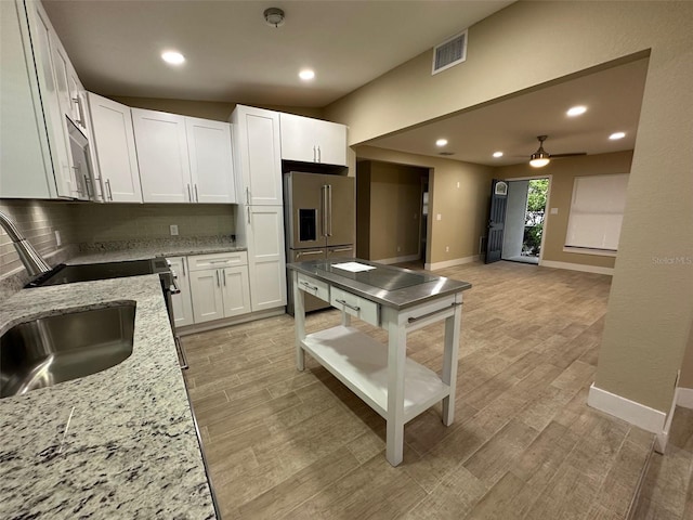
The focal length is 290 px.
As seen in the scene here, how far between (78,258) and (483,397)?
12.2 feet

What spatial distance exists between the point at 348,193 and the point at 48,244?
277 cm

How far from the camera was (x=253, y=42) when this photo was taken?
2.24 metres

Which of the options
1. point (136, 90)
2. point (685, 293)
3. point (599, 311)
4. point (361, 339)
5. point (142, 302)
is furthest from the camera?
point (599, 311)

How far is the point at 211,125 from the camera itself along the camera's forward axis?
3.08 m

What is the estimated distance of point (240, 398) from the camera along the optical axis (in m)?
2.07

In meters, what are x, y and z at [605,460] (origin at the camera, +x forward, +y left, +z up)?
(1.55, -1.40, -1.09)

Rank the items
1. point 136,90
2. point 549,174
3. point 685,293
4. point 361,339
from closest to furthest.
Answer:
point 685,293 → point 361,339 → point 136,90 → point 549,174

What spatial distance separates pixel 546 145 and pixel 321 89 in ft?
13.1

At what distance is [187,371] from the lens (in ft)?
7.91

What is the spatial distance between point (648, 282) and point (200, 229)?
3962mm

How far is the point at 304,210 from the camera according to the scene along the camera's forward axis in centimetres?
333

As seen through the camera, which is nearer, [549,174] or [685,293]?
[685,293]

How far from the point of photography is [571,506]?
133 centimetres

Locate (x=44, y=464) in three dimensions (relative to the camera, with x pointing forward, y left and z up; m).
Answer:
(0.46, 0.48, -0.33)

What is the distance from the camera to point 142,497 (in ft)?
1.33

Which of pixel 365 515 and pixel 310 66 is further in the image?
pixel 310 66

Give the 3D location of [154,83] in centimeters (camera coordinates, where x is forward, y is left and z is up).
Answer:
(280, 187, 172)

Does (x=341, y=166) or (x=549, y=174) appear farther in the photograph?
(x=549, y=174)

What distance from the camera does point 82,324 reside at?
124 cm

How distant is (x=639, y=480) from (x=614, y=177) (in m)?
6.08

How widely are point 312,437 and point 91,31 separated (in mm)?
3105

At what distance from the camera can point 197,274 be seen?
2990 mm
